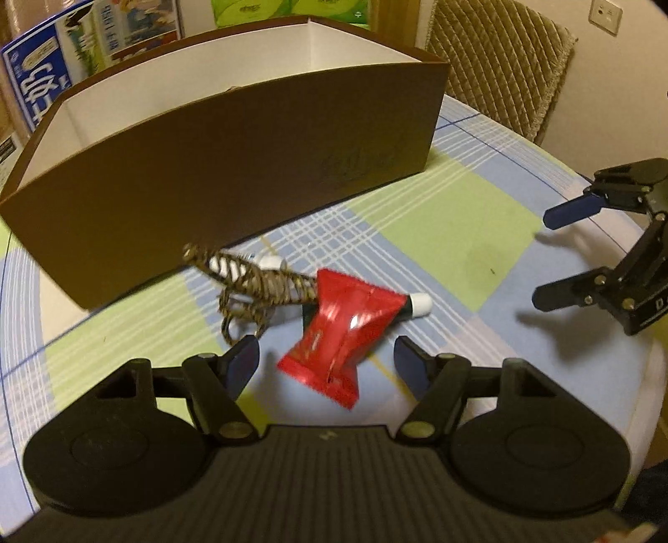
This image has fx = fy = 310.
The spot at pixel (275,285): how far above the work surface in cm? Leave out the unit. 3.4
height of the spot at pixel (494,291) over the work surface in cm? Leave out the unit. 0.0
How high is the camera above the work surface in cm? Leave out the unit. 17.9
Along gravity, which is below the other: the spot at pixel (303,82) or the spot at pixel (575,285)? spot at pixel (575,285)
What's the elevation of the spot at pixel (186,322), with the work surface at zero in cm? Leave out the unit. 0.0
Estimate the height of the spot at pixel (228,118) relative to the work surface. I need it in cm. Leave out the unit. 10.4
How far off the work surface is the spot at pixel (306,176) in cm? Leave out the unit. 4.1
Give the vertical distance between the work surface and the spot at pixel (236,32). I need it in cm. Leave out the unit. 11.6
